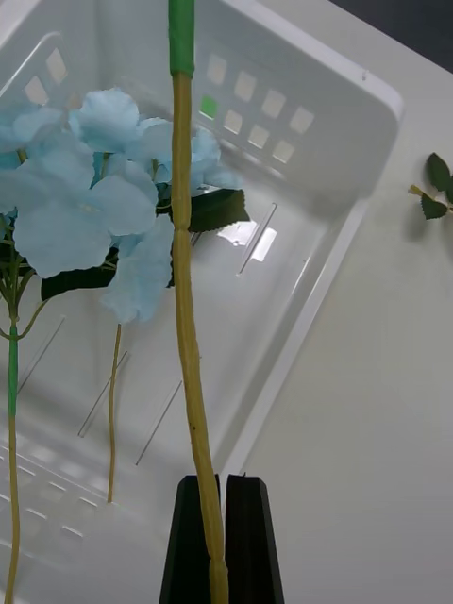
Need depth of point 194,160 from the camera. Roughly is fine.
about 25 cm
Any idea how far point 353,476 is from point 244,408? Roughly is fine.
about 12 cm
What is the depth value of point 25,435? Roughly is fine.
about 28 cm
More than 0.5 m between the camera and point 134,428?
nope
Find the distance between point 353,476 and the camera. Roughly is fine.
about 32 cm
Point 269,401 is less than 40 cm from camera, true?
yep
